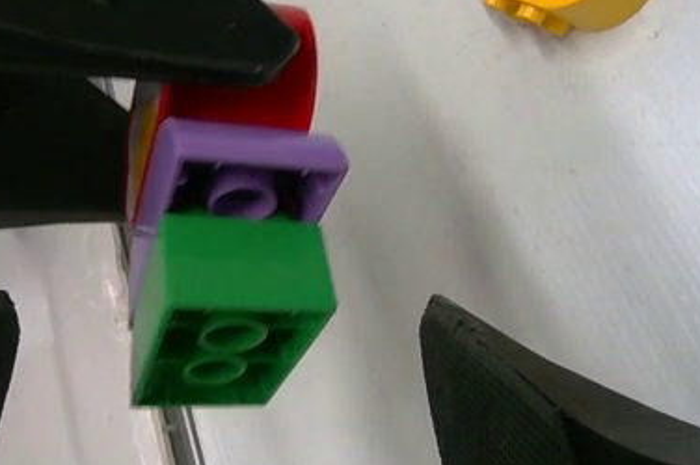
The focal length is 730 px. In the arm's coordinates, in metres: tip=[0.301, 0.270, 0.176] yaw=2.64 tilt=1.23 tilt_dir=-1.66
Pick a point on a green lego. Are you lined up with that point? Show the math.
Green lego: at (229, 304)
Going straight down, the gripper lands at: (217, 311)
Gap right in the image ≈ 0.018 m
Gap up in the image ≈ 0.001 m
Image right, in the arm's axes = (cos(yaw), sin(yaw)) = (cos(2.64), sin(2.64)) = (-0.877, 0.481)
Image up, in the arm's axes = (-sin(yaw), cos(yaw)) = (-0.481, -0.877)
Move = gap right * image right + gap up * image up = 0.018 * (-0.877, 0.481) + 0.001 * (-0.481, -0.877) = (-0.016, 0.008) m
Goal = tip + move = (0.301, 0.270) + (-0.016, 0.008) = (0.285, 0.278) m
Length of the move = sqrt((-0.016)^2 + 0.008^2) = 0.018 m
Lined up (within 0.02 m)? 0.018 < 0.02, so yes
